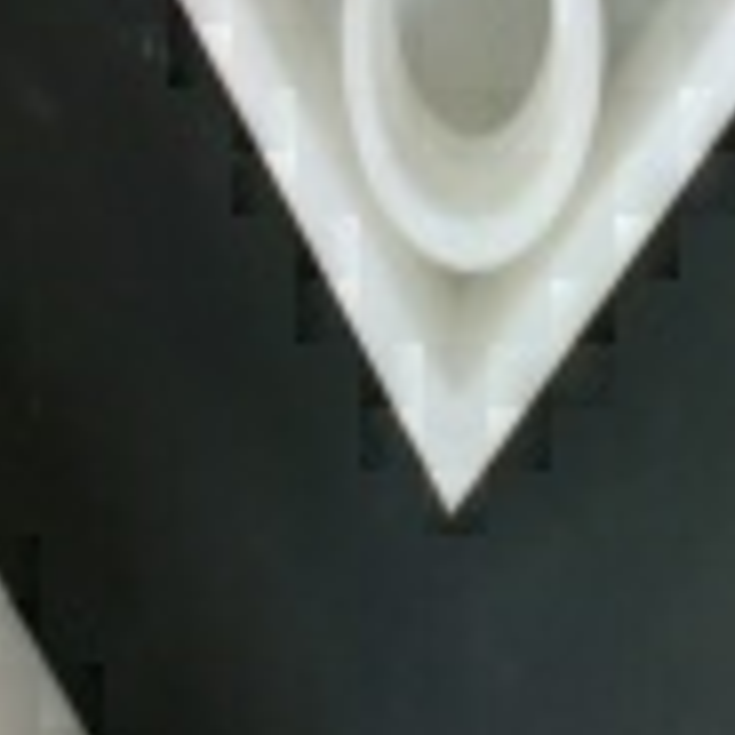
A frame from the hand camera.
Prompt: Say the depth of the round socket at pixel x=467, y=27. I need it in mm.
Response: Around 182 mm.

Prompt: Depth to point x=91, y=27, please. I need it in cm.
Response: It's roughly 18.6 cm from the lens.

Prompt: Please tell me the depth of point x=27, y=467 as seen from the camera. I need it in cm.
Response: Point x=27, y=467 sits about 20.0 cm away.

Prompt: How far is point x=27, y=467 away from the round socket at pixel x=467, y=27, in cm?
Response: Approximately 7.7 cm.

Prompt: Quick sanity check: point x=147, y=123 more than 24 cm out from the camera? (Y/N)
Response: N

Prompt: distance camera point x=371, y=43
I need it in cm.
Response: That's 15.3 cm.

